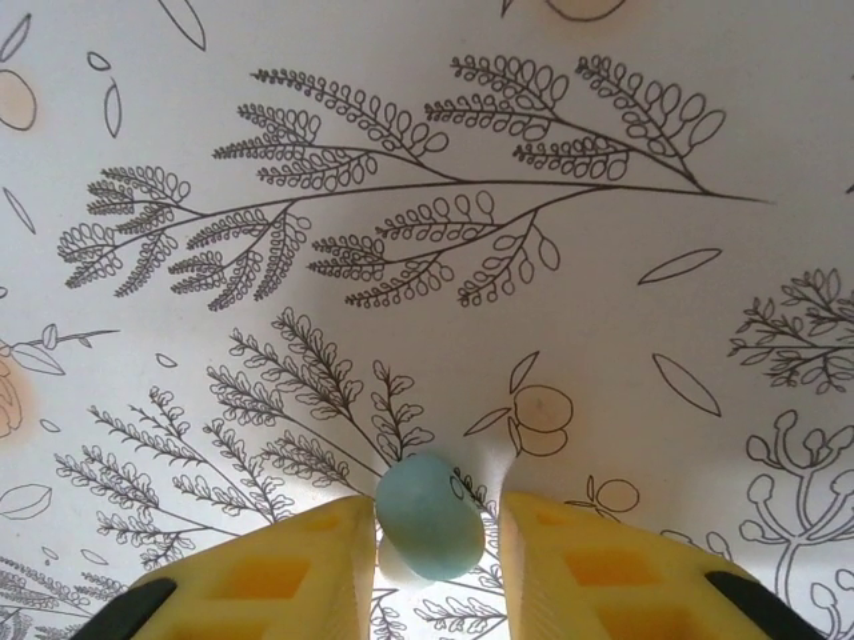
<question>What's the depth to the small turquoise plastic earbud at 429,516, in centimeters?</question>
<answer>About 8.7 centimeters.</answer>
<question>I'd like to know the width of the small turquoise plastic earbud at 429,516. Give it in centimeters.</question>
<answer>About 1.6 centimeters, judging by the image.</answer>
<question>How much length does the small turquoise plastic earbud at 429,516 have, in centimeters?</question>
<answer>Around 2.2 centimeters long.</answer>
